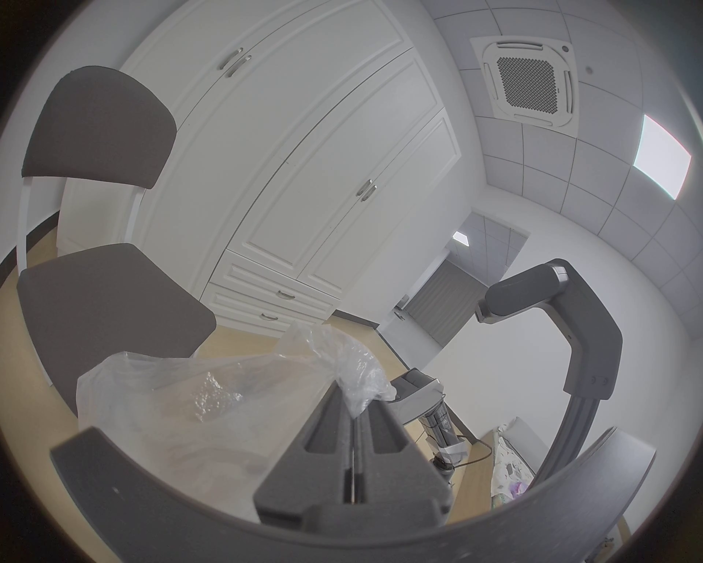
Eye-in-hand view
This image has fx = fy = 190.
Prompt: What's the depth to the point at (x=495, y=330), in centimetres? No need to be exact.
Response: 180 centimetres

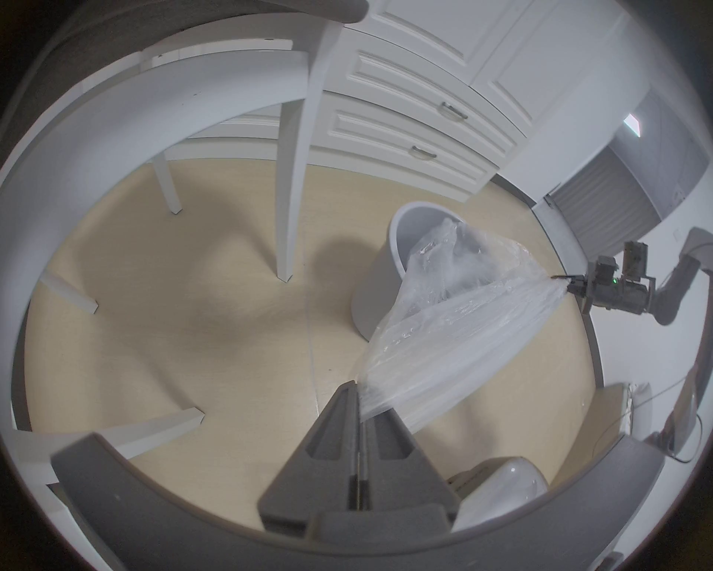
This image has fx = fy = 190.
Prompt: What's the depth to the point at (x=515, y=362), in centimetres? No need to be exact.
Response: 55 centimetres

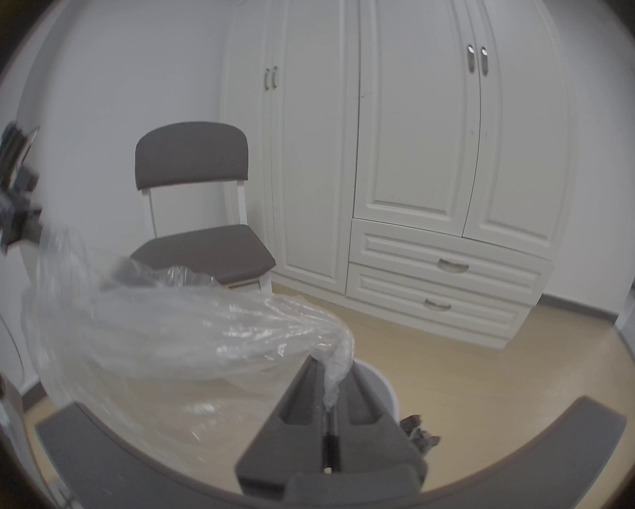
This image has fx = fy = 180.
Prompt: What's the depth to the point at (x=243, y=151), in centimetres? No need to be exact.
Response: 56 centimetres

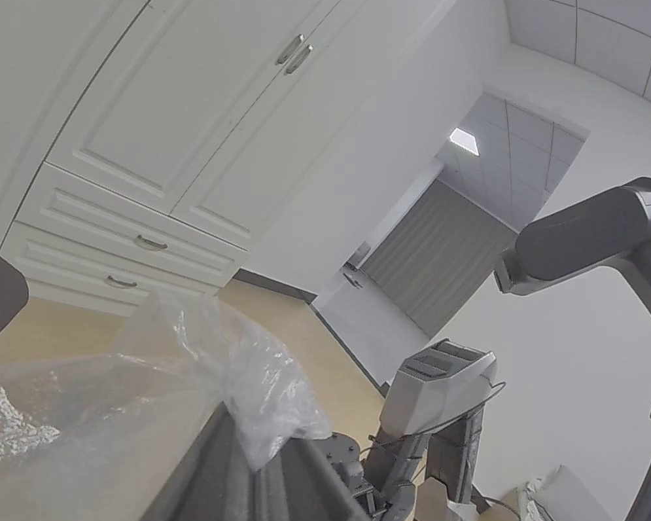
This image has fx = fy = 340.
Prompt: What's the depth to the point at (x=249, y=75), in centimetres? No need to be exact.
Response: 81 centimetres

